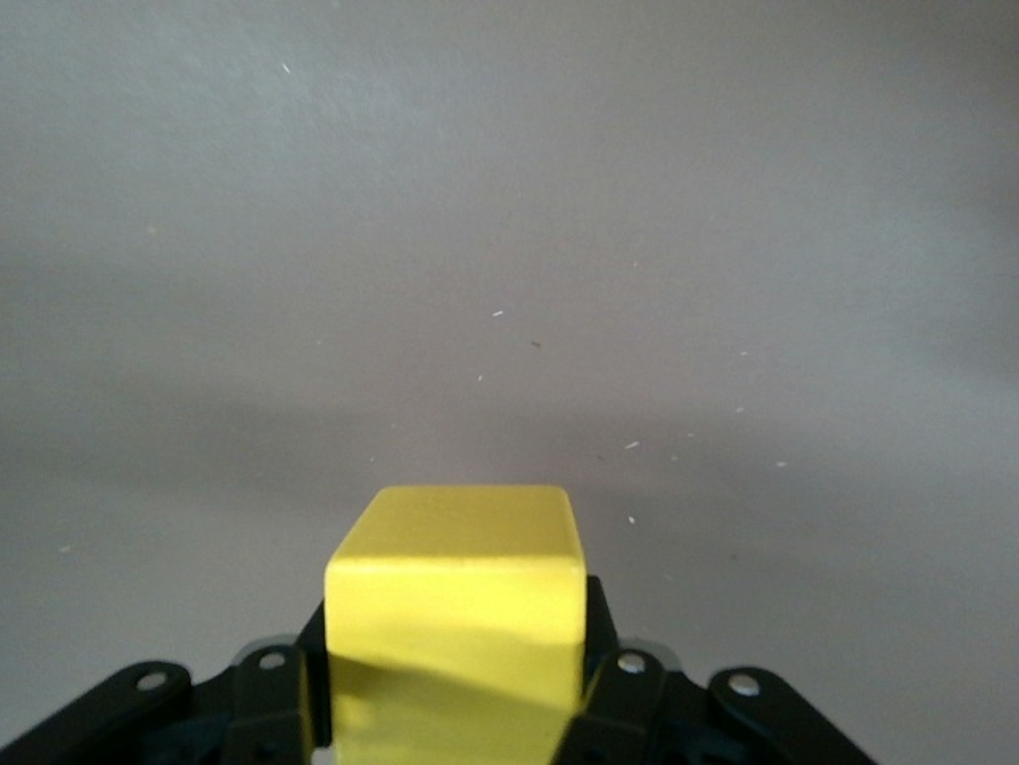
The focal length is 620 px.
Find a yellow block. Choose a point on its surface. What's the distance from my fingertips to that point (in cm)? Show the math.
Where the fingertips would meet: at (472, 609), depth ≈ 16.4 cm
Yellow block: at (454, 582), depth ≈ 12.7 cm
Forward = object depth - fingertip depth = 12.7 - 16.4 = -3.7 cm
Right of the fingertips ≈ -0.1 cm
Down from the fingertips ≈ -1.9 cm
Straight-line distance = √(forward² + right² + down²) = √((-3.7)² + (-0.1)² + (-1.9)²) = 4.2 cm
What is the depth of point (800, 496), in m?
0.298
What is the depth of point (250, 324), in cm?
28.8
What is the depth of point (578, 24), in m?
0.262
